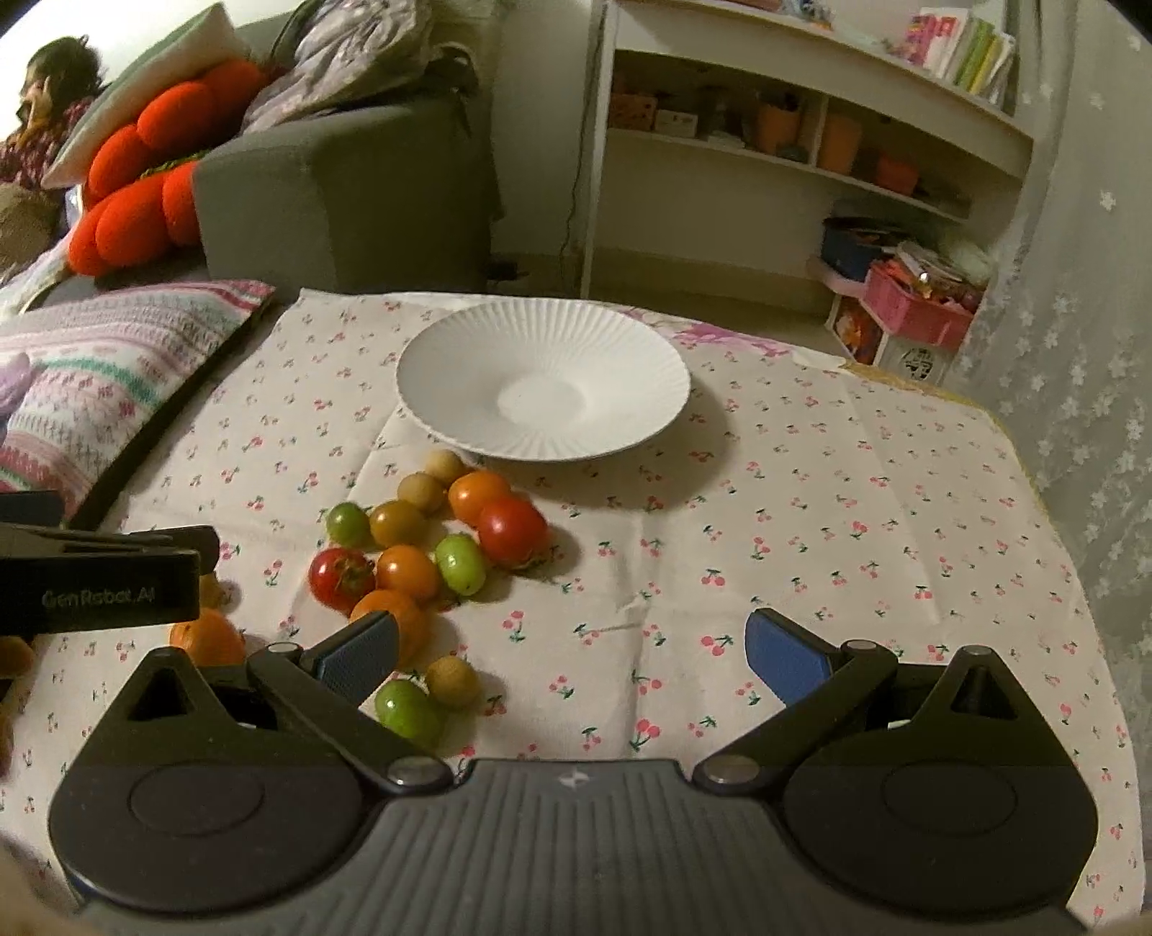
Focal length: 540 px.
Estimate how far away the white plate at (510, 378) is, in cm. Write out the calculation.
Real size: about 20.5 cm
Edges: (396, 374), (689, 385)
Apparent size = sqrt((689 - 396)^2 + (385 - 374)^2) = 293 px
Depth = focal length * real size / apparent size = 540 * 20.5 / 293 = 37.8 cm
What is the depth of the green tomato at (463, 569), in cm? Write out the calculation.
Real size: about 3.4 cm
Edges: (451, 535), (472, 595)
Apparent size = sqrt((472 - 451)^2 + (595 - 535)^2) = 64 px
Depth = focal length * real size / apparent size = 540 * 3.4 / 64 = 28.7 cm
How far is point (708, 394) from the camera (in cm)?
43.8
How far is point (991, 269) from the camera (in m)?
0.852
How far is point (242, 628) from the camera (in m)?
0.250
